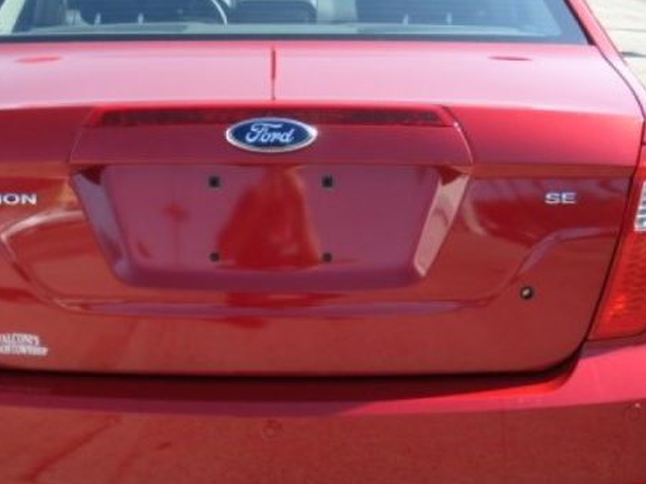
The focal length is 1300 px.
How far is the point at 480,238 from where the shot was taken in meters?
2.50

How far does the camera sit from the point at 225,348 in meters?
2.49

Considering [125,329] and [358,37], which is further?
[358,37]

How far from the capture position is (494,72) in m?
2.81

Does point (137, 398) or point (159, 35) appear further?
point (159, 35)

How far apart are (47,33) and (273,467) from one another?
1.32 m

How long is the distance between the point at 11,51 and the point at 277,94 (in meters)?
0.80

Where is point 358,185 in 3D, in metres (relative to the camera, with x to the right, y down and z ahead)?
(0.07, -0.11, 2.46)

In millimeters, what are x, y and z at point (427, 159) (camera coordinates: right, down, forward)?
(196, -156, 2474)

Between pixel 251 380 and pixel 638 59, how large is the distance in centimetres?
1494

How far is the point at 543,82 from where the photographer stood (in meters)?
2.78

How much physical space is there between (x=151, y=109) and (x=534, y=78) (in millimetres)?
839

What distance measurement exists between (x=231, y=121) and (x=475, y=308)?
59cm

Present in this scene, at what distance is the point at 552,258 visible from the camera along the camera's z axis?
254 cm

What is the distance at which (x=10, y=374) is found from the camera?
2530mm

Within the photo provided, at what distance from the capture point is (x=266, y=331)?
97.9 inches

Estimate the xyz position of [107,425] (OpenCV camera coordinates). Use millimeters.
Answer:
(-410, 350, 2469)

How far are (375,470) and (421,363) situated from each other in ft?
0.73

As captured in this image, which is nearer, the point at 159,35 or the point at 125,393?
the point at 125,393

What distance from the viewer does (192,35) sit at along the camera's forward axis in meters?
3.09

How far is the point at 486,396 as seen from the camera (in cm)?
253
